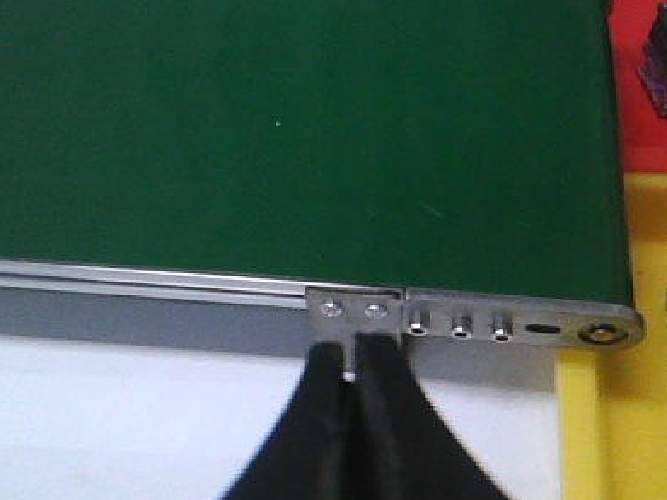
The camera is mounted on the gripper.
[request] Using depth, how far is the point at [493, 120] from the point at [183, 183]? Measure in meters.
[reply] 0.122 m
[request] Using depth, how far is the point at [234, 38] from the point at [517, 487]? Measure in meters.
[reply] 0.212 m
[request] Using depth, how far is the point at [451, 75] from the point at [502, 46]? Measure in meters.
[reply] 0.026 m
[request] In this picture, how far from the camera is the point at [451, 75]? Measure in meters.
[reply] 0.335 m
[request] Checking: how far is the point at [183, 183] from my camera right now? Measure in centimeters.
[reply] 31.8 cm
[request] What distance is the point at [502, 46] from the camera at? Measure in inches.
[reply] 13.4 in
